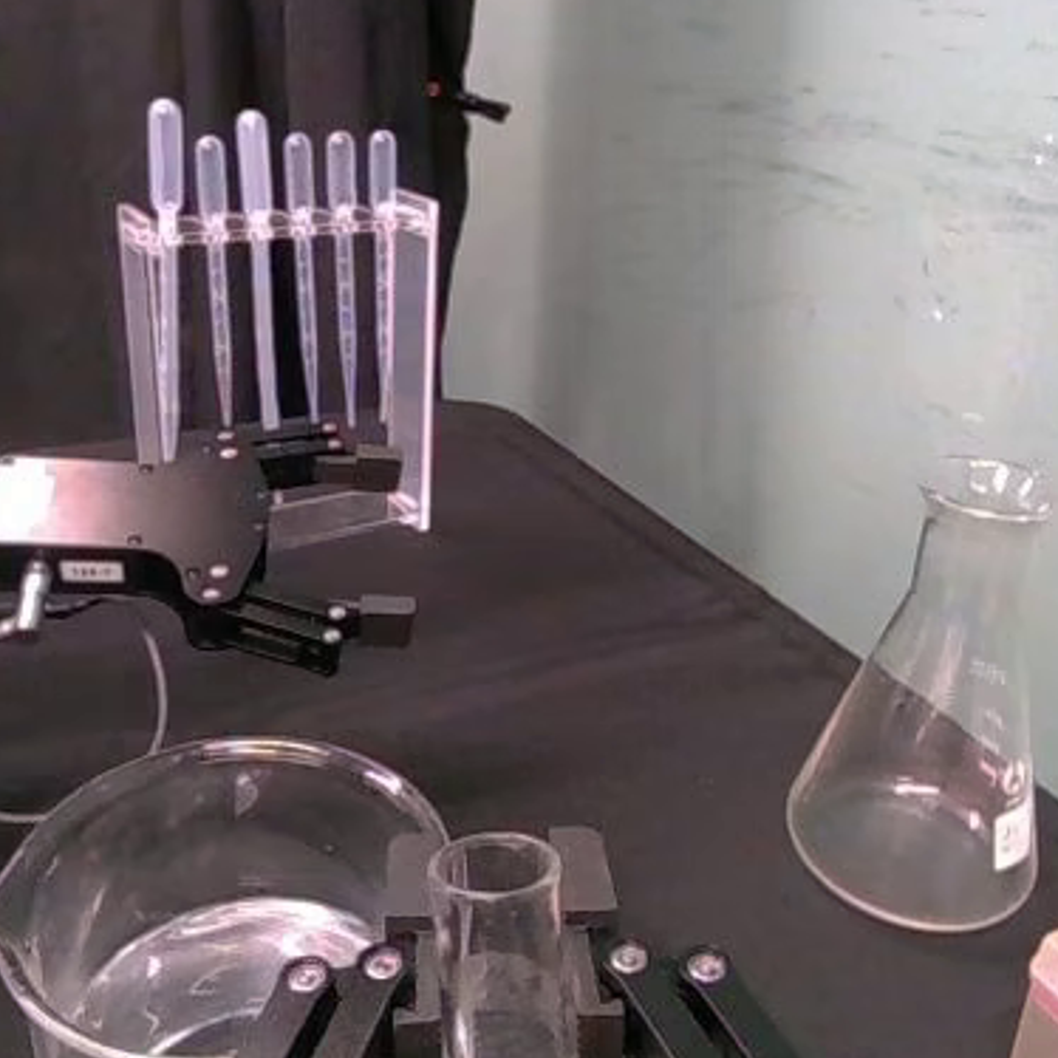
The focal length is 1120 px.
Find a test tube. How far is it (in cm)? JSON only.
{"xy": [496, 957], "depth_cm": 14.6}
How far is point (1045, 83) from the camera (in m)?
0.683
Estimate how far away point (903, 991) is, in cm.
35.6
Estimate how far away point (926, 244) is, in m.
0.789
